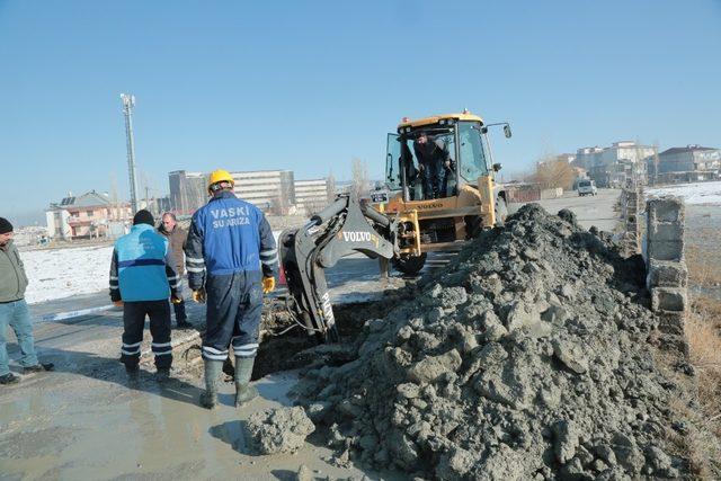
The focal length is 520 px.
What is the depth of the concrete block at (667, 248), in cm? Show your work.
Opposite edges: (645, 249), (683, 250)
Real span ≈ 37.7 cm
Span in pixels = √((683 - 645)² + (250 - 249)²) = 38 px
Distance = focal length × real span / span in pixels = 520 × 37.7 / 38 = 515.9 cm
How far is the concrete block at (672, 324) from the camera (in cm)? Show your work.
Opposite edges: (658, 323), (685, 323)
Real span ≈ 25.5 cm
Span in pixels = 685 - 658 = 27 px
Distance = focal length × real span / span in pixels = 520 × 25.5 / 27 = 491.1 cm
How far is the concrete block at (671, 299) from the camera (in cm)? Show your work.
Opposite edges: (650, 299), (688, 299)
Real span ≈ 35.6 cm
Span in pixels = 688 - 650 = 38 px
Distance = focal length × real span / span in pixels = 520 × 35.6 / 38 = 487.2 cm
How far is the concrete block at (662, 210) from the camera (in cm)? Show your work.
Opposite edges: (645, 208), (685, 208)
Real span ≈ 40.0 cm
Span in pixels = 685 - 645 = 40 px
Distance = focal length × real span / span in pixels = 520 × 40.0 / 40 = 520.0 cm
